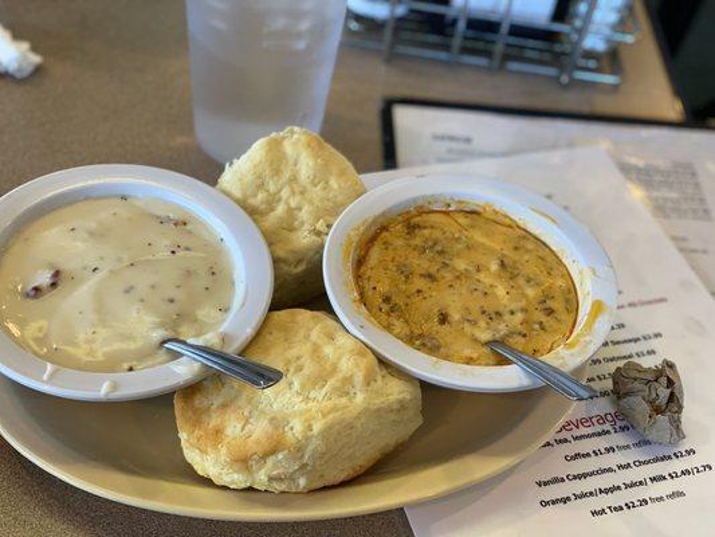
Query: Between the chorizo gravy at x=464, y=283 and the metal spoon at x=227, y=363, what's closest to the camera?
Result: metal spoon
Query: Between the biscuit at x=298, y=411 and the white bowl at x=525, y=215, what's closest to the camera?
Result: biscuit
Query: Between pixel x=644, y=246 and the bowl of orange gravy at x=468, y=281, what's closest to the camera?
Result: bowl of orange gravy at x=468, y=281
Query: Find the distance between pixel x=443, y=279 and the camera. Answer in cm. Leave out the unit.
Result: 48
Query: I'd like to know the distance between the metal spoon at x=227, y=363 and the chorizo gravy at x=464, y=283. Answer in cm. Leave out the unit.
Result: 12
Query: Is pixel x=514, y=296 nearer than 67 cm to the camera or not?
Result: yes
